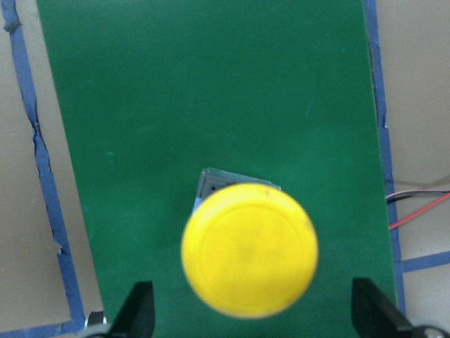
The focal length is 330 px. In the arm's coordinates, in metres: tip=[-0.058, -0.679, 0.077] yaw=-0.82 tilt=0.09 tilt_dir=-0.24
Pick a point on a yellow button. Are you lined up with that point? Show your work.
Yellow button: pixel (249, 242)
Spot straight below the gripper: (250, 286)
Error right in the image ~ -0.005 m
Error up in the image ~ 0.030 m
Image right, in the arm's axes = (cos(yaw), sin(yaw)) = (cos(-0.82), sin(-0.82)) = (0.682, -0.731)
Image up, in the arm's axes = (-sin(yaw), cos(yaw)) = (0.731, 0.682)
Move = error right * image right + error up * image up = -0.005 * (0.682, -0.731) + 0.030 * (0.731, 0.682) = (0.019, 0.024) m
Target = tip + move = (-0.058, -0.679) + (0.019, 0.024) = (-0.039, -0.655) m
Length of the move = sqrt(0.019**2 + 0.024**2) = 0.031 m
Lined up (within 0.02 m)? 0.031 >= 0.02, so no
